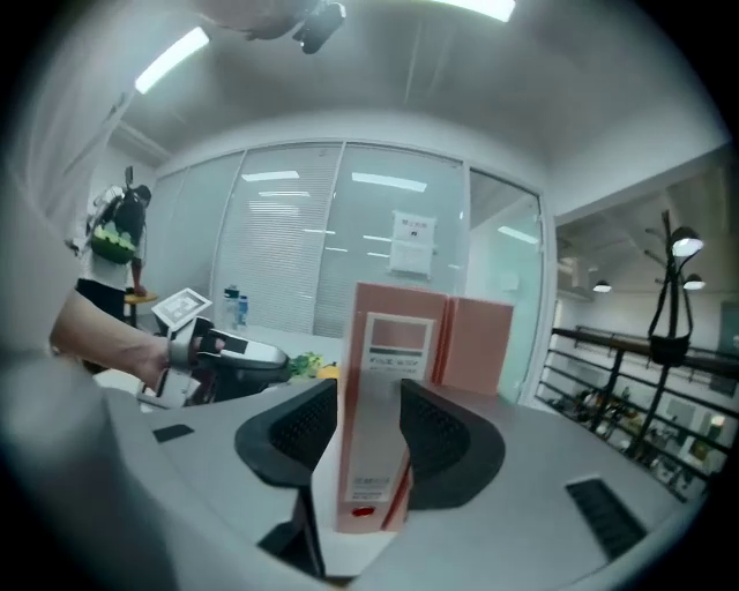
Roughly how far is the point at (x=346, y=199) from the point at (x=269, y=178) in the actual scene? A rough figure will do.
Around 0.8 metres
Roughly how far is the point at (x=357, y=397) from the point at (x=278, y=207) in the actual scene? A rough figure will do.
Around 1.7 metres
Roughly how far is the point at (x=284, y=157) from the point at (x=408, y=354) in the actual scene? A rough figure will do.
Around 2.0 metres
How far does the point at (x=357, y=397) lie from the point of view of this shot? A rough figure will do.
Around 0.1 metres
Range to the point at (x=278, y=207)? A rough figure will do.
Around 1.3 metres
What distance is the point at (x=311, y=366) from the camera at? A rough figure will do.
Around 0.5 metres
